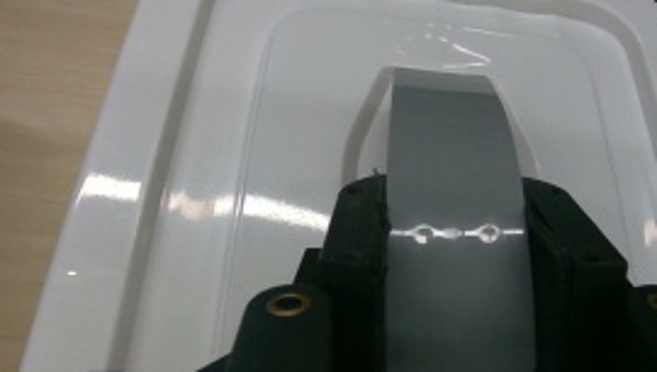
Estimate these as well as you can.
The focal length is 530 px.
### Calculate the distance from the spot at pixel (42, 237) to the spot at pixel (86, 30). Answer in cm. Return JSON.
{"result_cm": 9.5}

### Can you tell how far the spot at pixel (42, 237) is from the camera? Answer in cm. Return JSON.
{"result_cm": 21.0}

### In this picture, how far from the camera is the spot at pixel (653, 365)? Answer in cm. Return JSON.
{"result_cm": 5.7}

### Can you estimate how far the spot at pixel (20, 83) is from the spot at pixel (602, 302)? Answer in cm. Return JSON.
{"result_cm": 24.1}

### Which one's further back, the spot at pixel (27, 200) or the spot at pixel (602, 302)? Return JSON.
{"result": "spot at pixel (27, 200)"}

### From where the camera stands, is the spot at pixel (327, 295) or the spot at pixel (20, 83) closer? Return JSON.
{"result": "spot at pixel (327, 295)"}

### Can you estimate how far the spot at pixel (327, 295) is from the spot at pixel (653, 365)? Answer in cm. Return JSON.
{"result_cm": 4.2}

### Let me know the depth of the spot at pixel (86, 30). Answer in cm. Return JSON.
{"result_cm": 24.7}

